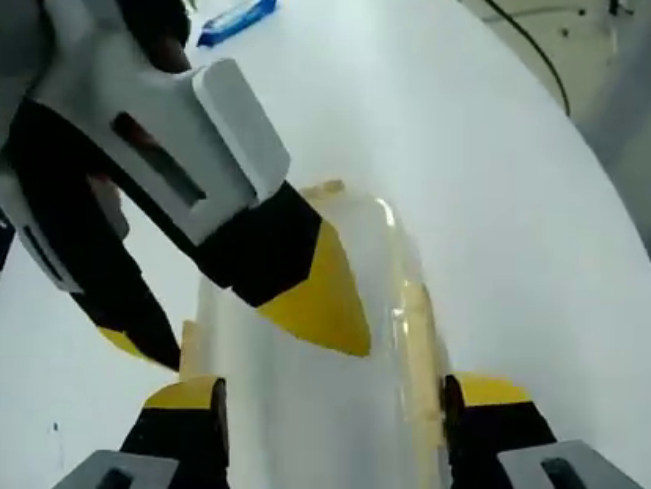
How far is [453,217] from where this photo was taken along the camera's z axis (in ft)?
0.680

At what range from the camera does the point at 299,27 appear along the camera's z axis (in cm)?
42.9

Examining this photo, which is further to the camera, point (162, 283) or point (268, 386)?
point (162, 283)

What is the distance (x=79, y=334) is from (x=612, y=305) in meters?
0.499

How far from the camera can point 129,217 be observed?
36.1 centimetres

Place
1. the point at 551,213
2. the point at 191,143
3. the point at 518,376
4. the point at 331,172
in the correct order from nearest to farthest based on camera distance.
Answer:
the point at 191,143, the point at 518,376, the point at 551,213, the point at 331,172

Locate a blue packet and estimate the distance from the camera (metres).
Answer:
[238, 14], 0.518 metres

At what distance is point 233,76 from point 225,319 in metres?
0.208

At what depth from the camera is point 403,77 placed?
287mm

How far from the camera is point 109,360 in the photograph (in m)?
0.270

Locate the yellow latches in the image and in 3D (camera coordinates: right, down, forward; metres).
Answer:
(419, 349), at (0.034, 0.039, 0.114)

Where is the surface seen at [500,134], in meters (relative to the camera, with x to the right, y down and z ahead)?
(0.134, -0.082, 0.220)

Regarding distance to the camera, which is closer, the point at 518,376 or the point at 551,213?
the point at 518,376

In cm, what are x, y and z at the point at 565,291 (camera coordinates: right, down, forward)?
(14.0, 3.0, 15.7)

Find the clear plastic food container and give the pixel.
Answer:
(316, 475)

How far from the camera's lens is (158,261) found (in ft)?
0.986

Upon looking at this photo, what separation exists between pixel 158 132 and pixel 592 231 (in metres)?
0.229

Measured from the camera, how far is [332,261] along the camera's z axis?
0.279 ft

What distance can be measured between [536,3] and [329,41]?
2.064 metres

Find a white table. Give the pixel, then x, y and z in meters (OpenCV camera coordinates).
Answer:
(450, 113), at (0.103, -0.106, 0.246)

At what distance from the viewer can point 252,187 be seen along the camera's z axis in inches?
2.73
